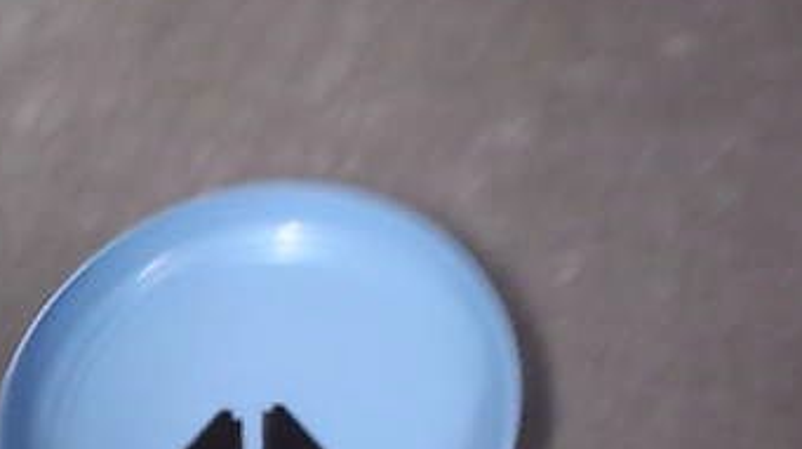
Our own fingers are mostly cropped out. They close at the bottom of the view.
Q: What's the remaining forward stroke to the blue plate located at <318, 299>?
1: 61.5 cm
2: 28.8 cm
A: 2
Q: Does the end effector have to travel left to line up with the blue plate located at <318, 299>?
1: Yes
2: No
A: 2
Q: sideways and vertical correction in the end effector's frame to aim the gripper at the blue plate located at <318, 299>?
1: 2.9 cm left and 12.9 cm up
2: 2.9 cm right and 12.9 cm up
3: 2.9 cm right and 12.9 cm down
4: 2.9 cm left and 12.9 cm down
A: 3
